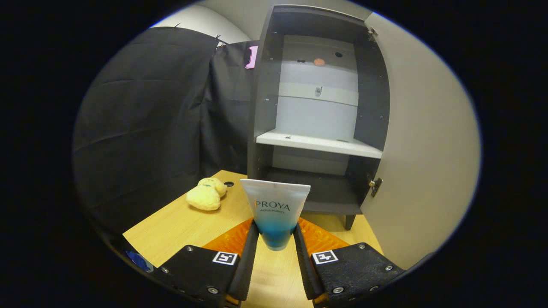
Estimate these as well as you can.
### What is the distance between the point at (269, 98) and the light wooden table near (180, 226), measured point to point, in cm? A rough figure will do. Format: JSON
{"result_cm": 56}

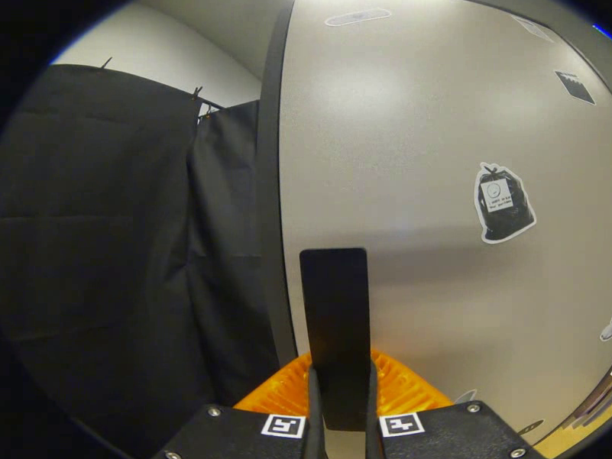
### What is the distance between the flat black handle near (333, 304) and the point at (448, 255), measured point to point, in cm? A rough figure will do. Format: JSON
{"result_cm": 7}

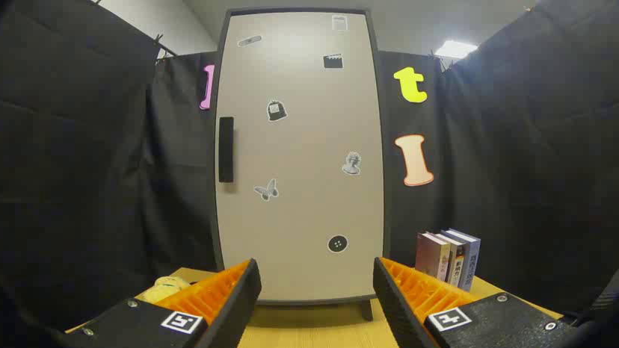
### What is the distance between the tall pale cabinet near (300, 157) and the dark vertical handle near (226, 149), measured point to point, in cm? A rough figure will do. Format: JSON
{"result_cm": 13}

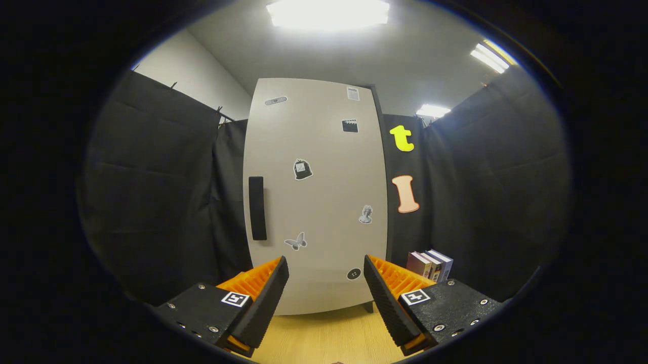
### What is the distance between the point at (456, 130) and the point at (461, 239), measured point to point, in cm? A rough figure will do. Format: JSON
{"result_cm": 77}

